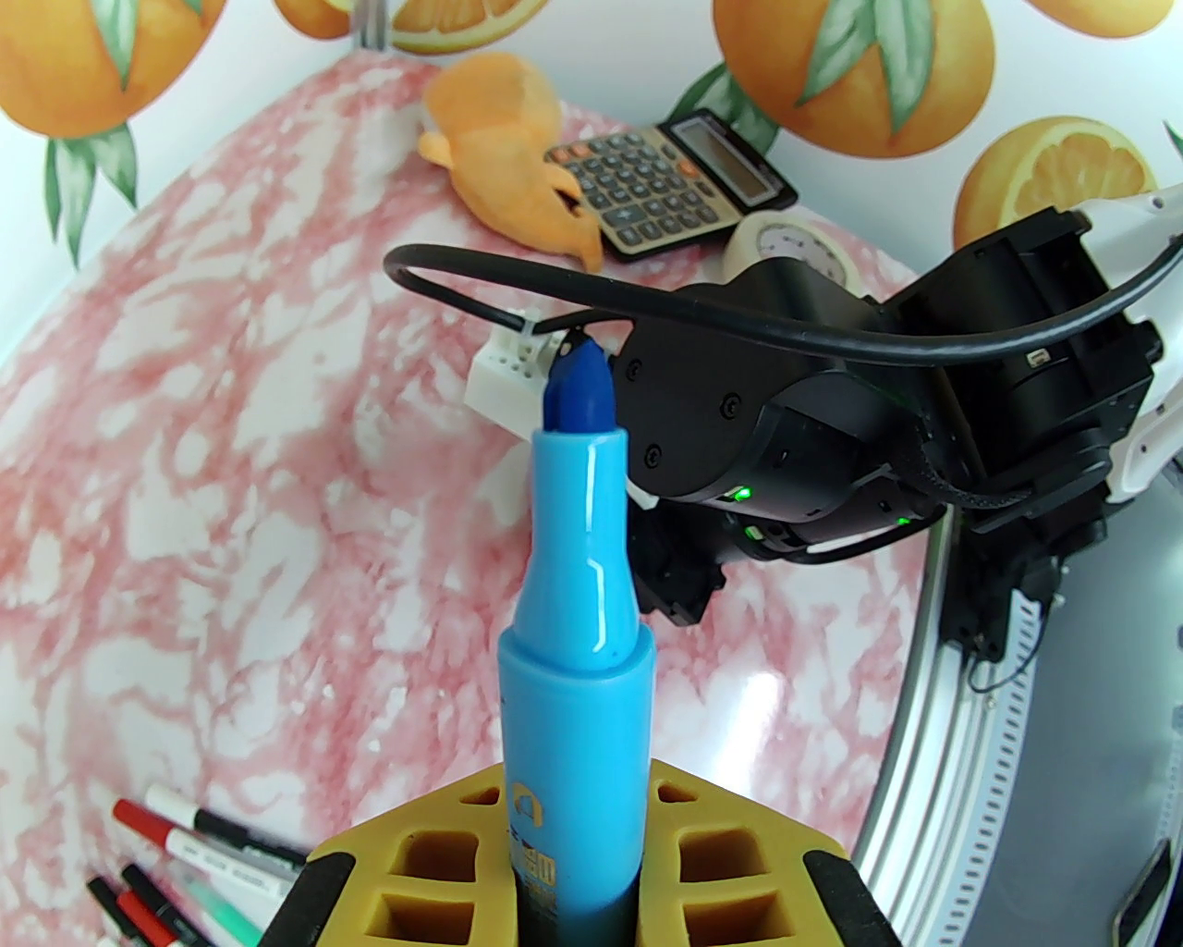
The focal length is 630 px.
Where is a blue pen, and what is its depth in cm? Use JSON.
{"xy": [577, 656], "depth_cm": 5.1}
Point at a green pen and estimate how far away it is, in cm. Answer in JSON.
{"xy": [187, 879], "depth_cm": 21.7}
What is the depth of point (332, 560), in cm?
32.0
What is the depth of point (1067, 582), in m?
0.412
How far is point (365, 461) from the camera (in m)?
0.348
